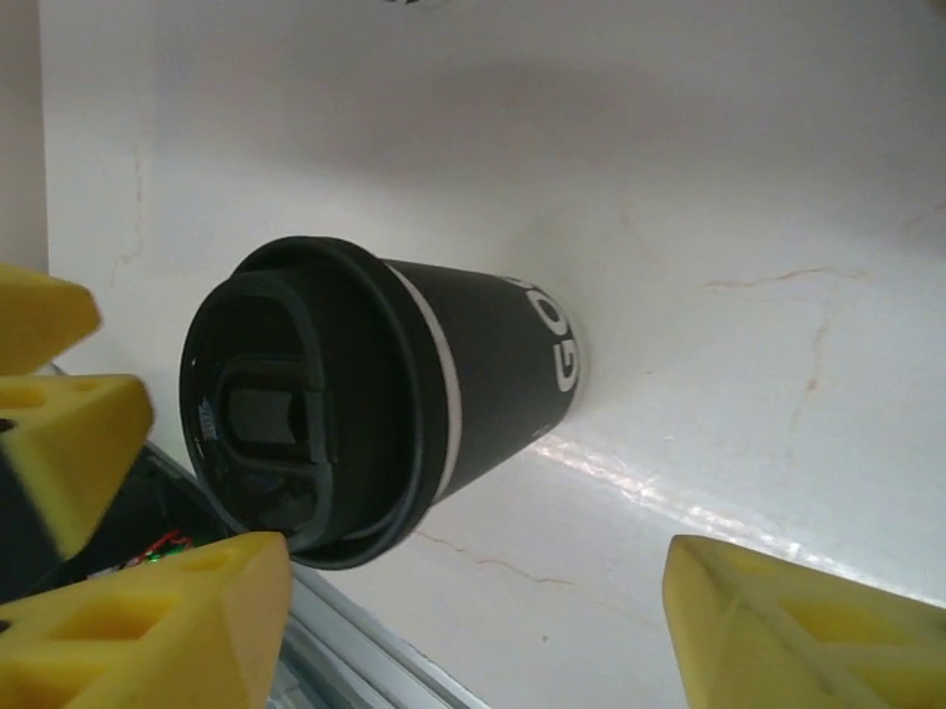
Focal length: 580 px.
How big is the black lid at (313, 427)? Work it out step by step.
True size: about 8.3 cm
Endpoints: (313, 238), (313, 564)
Size in the image = 564 - 238 = 326 px
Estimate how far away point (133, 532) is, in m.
0.42
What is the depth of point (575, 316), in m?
0.22
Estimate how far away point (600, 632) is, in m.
0.23
